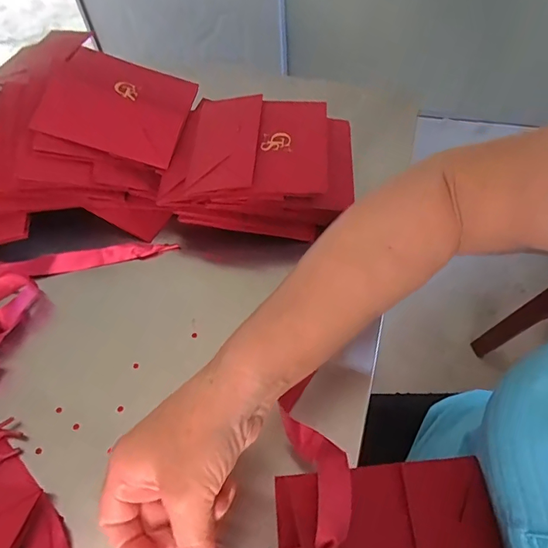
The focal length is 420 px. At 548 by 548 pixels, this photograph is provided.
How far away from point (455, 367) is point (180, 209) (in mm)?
1028

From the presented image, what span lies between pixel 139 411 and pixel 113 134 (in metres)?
0.28

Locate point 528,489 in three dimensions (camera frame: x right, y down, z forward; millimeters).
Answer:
(126, 107, 211)

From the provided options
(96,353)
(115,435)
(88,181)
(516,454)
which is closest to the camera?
(516,454)

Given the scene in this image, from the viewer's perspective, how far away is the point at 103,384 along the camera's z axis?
362 mm

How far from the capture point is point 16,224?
440mm

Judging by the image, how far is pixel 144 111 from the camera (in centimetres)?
46.7

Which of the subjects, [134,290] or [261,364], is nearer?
[261,364]

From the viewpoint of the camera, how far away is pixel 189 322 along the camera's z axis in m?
0.39

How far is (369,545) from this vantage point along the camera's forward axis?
236mm

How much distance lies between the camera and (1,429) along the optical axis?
1.104 feet

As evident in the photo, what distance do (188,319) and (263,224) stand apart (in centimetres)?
12.1

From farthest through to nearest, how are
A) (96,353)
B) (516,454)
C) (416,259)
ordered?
(96,353)
(416,259)
(516,454)

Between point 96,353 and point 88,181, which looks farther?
point 88,181

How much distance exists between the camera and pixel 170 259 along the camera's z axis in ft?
1.44

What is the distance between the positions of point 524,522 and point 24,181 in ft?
1.59

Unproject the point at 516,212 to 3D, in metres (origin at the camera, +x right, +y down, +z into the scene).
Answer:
(0.144, -0.037, 0.253)

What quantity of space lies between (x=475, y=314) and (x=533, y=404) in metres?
1.18

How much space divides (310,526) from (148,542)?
0.317 ft

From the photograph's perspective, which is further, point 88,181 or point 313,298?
point 88,181

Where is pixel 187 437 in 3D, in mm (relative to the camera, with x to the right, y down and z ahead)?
(-45, 84, 219)

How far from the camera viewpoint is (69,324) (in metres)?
0.40

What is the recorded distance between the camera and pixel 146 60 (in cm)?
213.5
